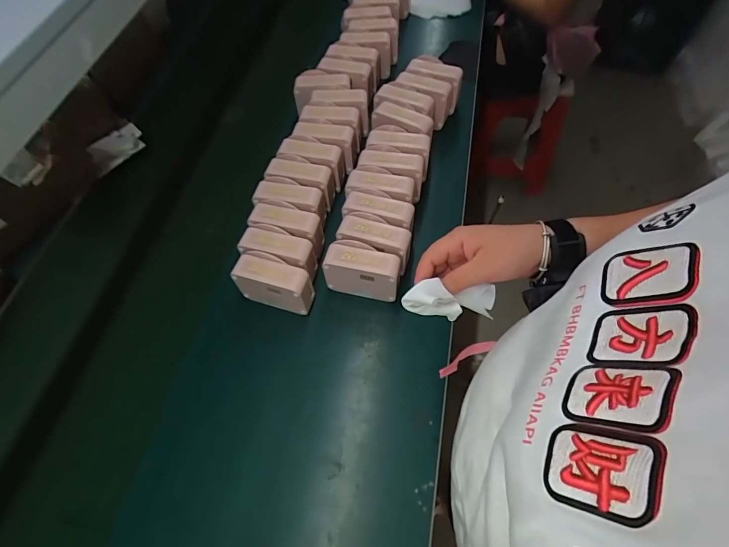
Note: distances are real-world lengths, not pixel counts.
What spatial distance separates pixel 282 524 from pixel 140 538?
206 mm

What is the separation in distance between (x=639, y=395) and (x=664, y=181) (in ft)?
6.177

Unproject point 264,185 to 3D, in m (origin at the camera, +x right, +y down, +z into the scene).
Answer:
(-0.184, -0.163, 0.713)

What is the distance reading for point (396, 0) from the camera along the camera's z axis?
0.986m

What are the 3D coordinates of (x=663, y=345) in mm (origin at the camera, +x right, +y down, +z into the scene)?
(163, 39, 210)

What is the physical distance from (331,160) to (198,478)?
602 millimetres

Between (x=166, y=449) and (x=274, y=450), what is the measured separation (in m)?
0.174

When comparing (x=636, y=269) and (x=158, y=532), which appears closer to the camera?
(x=636, y=269)

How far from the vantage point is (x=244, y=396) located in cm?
68.6

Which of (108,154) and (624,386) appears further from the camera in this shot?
(108,154)

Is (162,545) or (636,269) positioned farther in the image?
(162,545)

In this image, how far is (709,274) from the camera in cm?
20.8

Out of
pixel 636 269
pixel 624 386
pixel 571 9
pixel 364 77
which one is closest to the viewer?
pixel 624 386

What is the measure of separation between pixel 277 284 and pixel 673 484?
536mm

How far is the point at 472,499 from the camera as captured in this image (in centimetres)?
36.3

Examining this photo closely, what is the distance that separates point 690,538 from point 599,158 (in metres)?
1.817

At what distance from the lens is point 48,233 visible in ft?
2.714

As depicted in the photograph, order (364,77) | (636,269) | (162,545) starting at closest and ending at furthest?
(636,269)
(162,545)
(364,77)

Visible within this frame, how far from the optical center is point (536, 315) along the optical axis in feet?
1.200

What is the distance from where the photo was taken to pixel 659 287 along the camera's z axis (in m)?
0.227

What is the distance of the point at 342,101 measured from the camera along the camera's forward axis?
2.660ft

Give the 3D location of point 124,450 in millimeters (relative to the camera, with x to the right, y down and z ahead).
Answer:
(-386, 285, 620)

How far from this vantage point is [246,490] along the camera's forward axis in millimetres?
639
